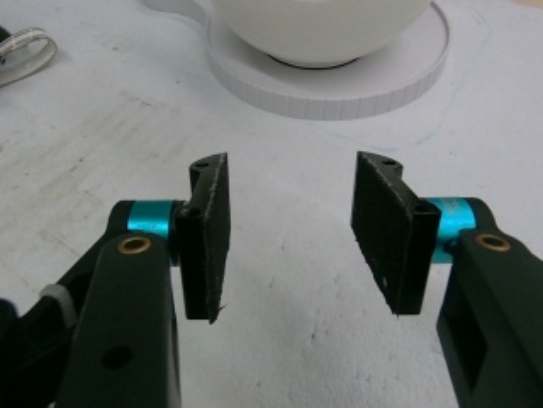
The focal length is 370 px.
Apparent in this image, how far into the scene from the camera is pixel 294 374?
139 millimetres

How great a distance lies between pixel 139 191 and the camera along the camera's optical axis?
0.632ft

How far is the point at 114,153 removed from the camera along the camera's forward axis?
209 millimetres

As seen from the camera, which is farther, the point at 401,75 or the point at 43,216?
the point at 401,75

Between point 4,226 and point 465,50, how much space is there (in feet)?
0.996

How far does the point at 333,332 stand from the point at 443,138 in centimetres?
12.8

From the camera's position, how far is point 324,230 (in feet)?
0.575

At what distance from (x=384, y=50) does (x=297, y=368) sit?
19.8cm

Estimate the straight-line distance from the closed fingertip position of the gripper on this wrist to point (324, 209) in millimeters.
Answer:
72

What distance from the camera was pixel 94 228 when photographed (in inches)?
7.09

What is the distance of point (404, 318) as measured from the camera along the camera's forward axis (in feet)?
0.492

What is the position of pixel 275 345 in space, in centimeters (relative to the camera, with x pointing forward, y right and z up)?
(14.5, 0.2, -5.6)

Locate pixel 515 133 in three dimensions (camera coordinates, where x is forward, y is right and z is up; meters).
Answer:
(0.208, 0.136, 0.039)

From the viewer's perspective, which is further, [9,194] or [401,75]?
[401,75]

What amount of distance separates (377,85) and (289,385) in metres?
0.168

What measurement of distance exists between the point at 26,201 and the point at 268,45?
0.155 meters

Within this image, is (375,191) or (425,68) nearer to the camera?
(375,191)

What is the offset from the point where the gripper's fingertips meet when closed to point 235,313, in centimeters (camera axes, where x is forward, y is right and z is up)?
(4.1, -2.1, -3.9)

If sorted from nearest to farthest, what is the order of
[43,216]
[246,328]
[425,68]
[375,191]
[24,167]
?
[375,191]
[246,328]
[43,216]
[24,167]
[425,68]

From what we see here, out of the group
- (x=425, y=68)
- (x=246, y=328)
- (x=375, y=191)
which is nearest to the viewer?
(x=375, y=191)

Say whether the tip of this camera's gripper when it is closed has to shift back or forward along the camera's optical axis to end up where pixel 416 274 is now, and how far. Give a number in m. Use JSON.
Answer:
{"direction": "back", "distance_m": 0.027}

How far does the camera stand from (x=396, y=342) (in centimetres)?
14.4

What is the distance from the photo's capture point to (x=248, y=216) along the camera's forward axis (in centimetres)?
18.1

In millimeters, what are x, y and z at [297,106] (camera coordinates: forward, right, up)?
(216, 15, 57)

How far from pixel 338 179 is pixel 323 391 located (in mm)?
101

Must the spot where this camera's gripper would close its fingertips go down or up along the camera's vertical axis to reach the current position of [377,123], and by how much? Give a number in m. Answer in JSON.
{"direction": "up", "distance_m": 0.053}

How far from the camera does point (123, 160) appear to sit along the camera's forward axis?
20.6 centimetres
